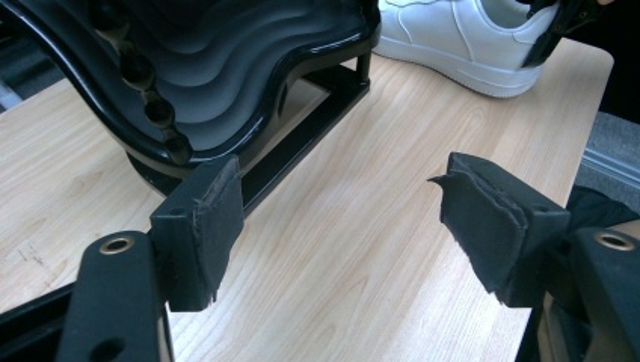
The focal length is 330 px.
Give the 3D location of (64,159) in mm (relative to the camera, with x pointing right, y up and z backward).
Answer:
(-279, 24, -354)

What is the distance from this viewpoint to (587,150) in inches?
43.97

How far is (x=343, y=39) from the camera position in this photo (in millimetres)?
297

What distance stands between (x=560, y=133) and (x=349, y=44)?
10.73 inches

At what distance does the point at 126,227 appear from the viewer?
31.1 centimetres

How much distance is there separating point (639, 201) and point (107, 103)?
4.554 ft

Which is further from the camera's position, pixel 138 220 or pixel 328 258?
pixel 138 220

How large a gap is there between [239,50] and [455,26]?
25.4cm

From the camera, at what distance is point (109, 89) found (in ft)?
0.725

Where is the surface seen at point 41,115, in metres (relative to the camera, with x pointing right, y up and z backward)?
(-0.334, 0.079, -0.389)

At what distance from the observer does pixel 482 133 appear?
0.376 m

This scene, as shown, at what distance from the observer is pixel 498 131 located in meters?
0.378

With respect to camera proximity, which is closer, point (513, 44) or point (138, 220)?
point (138, 220)

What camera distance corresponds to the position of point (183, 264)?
0.074m

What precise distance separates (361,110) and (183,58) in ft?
0.700

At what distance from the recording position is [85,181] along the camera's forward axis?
1.111ft

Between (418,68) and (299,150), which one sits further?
(418,68)
